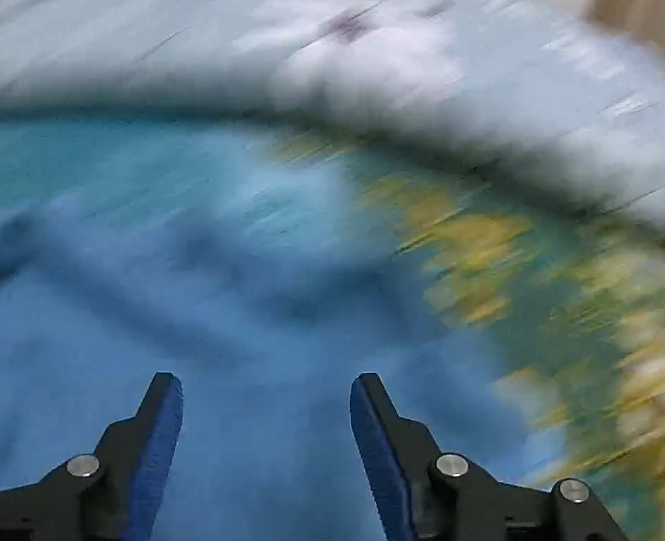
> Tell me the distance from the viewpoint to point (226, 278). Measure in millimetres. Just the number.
245
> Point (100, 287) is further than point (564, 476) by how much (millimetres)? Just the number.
33
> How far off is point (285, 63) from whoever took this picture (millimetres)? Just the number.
313
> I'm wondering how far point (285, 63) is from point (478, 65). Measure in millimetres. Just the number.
173
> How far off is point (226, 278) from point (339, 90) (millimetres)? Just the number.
175
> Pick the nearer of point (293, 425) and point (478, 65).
point (293, 425)
